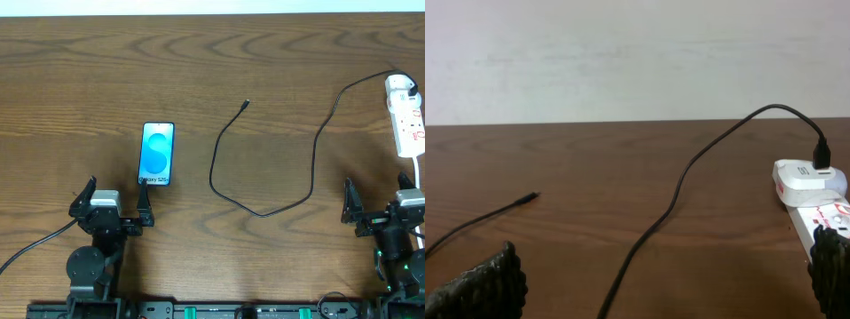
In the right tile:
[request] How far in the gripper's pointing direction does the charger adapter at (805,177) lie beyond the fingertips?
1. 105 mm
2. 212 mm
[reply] 2
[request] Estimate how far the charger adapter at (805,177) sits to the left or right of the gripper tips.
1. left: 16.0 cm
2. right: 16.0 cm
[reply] 2
